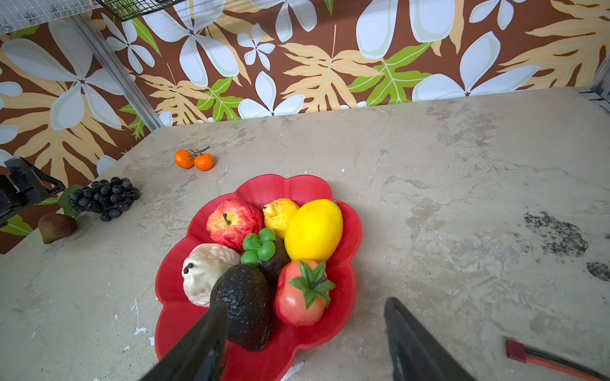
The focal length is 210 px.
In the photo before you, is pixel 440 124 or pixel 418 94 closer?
pixel 440 124

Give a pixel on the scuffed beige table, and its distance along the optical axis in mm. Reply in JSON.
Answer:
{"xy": [429, 165], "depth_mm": 356}

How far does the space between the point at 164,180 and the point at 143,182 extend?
2.59 inches

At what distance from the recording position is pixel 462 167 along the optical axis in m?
0.338

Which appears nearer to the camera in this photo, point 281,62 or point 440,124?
point 440,124

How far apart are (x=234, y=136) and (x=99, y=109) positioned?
1.480 ft

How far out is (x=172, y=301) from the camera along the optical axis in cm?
24.6

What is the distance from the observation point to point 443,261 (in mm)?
251

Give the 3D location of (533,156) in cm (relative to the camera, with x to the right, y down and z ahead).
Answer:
(34.5, -4.7, 32.2)

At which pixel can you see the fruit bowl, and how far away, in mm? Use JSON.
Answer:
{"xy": [264, 188], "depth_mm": 350}

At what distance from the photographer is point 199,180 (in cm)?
48.0

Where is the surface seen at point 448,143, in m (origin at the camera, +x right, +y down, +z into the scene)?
(0.257, -0.077, 0.381)

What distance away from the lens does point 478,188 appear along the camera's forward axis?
30.6cm

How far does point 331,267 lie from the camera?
0.815 feet

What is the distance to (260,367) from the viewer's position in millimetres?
195

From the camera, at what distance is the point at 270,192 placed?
348 mm

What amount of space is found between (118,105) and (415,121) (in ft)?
2.915

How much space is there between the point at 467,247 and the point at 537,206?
11.1 centimetres

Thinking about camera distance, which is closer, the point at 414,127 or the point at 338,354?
the point at 338,354
